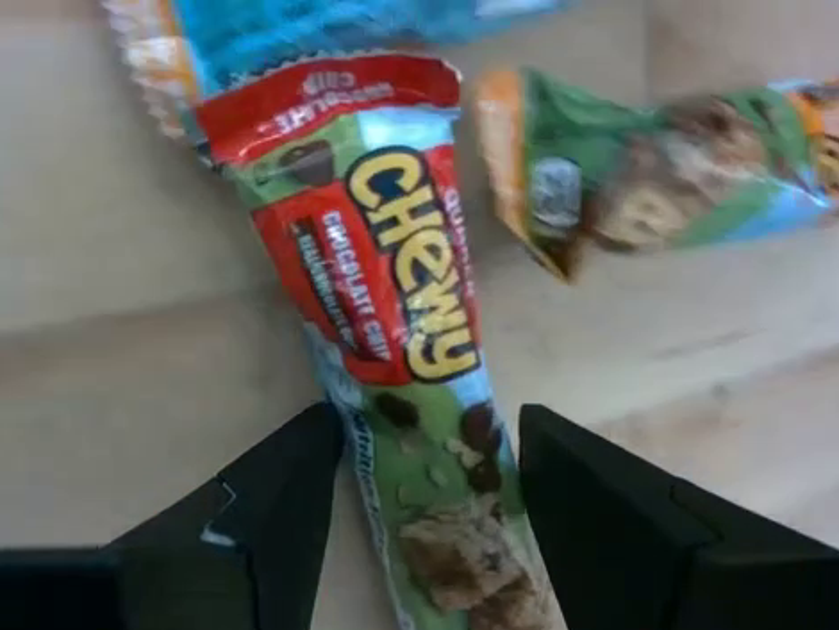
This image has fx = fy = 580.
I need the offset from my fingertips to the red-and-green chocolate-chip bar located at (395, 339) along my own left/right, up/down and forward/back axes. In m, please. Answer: Left: 0.007 metres, up: 0.024 metres, back: 0.017 metres
